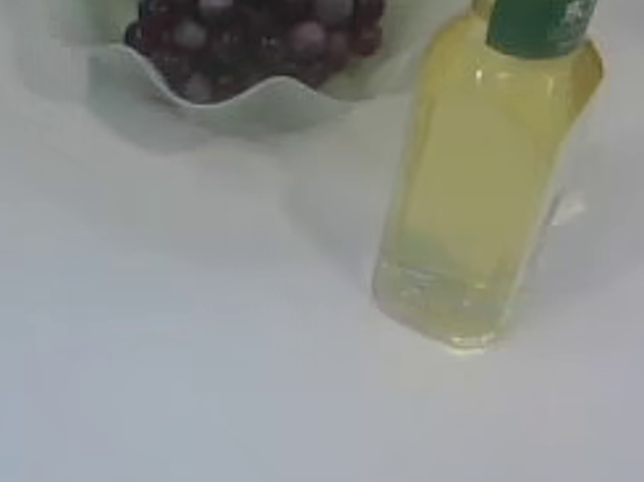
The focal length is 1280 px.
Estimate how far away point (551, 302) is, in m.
0.56
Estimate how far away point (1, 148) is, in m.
0.61
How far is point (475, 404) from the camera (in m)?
0.52
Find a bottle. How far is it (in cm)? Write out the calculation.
Position in the image: (514, 69)
Edge pixels: (425, 63), (575, 118)
Span in pixels = sqrt((575 - 425)**2 + (118 - 63)**2) = 160 px
Real span ~ 5.5 cm
Distance from the camera = focal length * real span / span in pixels = 1280 * 5.5 / 160 = 44.0 cm
